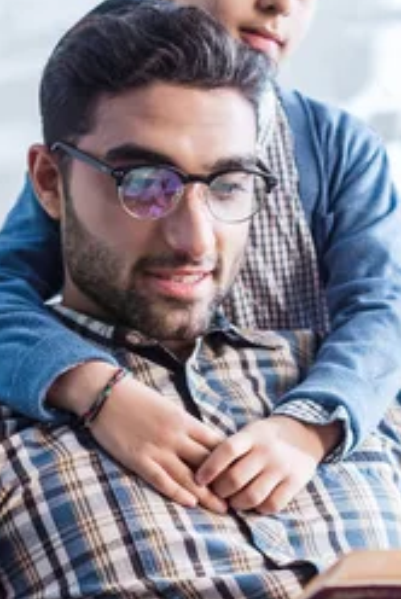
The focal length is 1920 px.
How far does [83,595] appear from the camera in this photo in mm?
1577

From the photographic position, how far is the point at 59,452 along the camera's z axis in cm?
166

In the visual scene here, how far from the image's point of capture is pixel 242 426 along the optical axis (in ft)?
5.83

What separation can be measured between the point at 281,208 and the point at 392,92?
2.31m

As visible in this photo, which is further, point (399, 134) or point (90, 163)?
point (399, 134)

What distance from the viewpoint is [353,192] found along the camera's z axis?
2174 millimetres

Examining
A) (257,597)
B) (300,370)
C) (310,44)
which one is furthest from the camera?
(310,44)

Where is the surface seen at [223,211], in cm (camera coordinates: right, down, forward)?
(2, -8, 173)

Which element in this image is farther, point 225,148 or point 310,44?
point 310,44

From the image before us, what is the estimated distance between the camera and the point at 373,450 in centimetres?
181

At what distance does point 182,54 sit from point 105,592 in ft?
1.61

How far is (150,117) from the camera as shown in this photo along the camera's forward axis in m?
1.72

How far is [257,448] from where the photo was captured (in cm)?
165

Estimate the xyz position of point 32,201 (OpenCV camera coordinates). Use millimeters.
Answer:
(-178, -104, 2051)

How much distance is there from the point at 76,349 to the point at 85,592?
24cm

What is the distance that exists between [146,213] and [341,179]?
522 mm

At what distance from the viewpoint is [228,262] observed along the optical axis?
1.75 m

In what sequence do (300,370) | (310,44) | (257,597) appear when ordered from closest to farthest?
(257,597) < (300,370) < (310,44)

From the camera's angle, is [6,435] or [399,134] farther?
[399,134]

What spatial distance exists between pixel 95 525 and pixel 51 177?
14.8 inches

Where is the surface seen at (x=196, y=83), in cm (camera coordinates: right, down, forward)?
(0, -19, 173)

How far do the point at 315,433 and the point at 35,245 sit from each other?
40 cm

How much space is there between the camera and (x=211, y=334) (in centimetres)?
182
